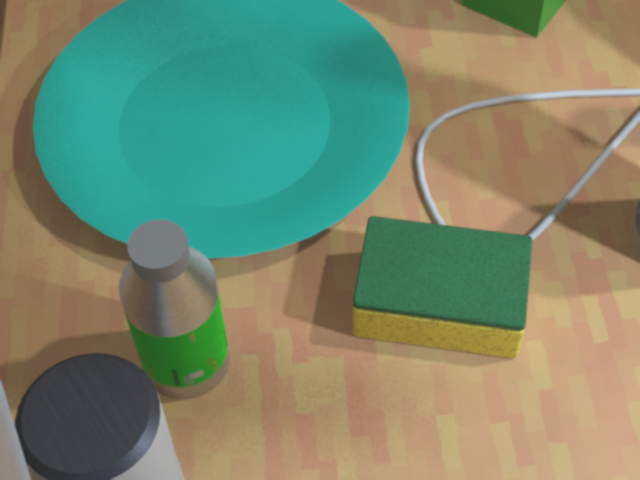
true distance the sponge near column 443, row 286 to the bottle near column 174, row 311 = 16 cm
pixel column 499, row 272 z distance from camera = 63 cm
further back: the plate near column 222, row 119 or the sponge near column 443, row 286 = the plate
